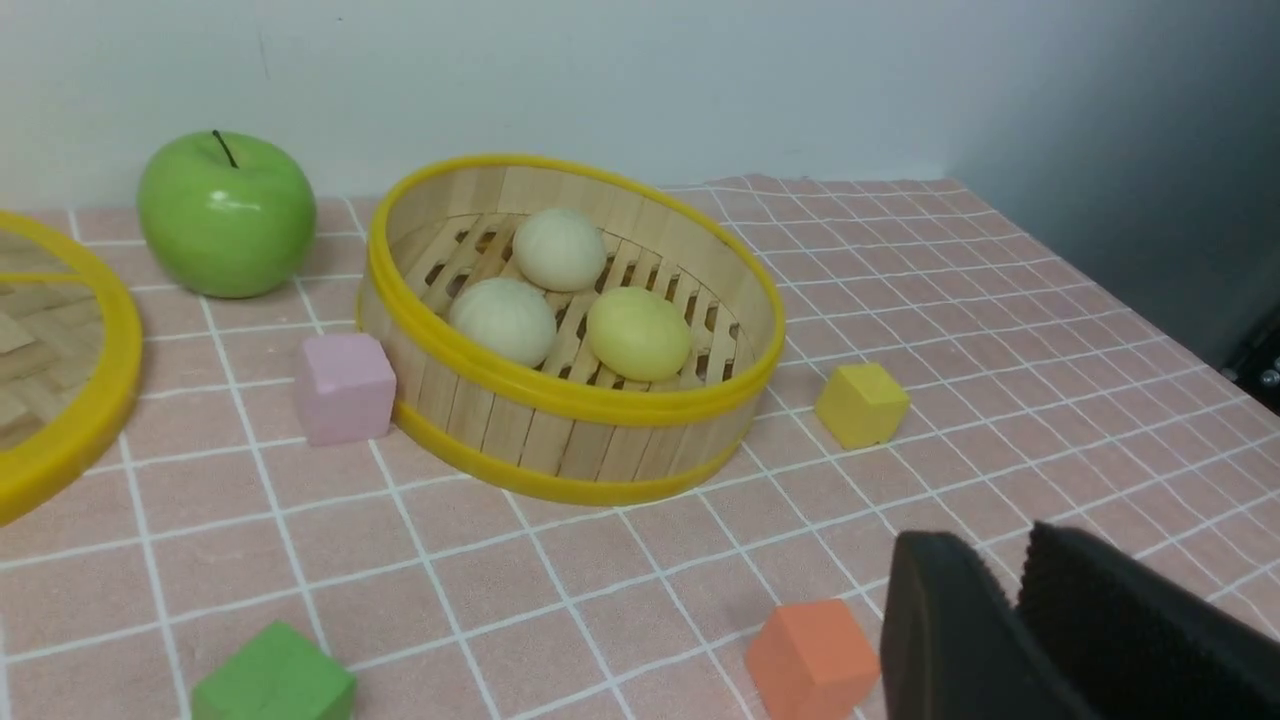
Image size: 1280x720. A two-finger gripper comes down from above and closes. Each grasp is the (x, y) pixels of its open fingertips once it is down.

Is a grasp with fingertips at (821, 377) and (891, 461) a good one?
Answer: Yes

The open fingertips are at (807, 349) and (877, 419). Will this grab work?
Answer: No

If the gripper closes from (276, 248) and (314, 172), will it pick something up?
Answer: No

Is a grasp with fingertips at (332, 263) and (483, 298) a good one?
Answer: Yes

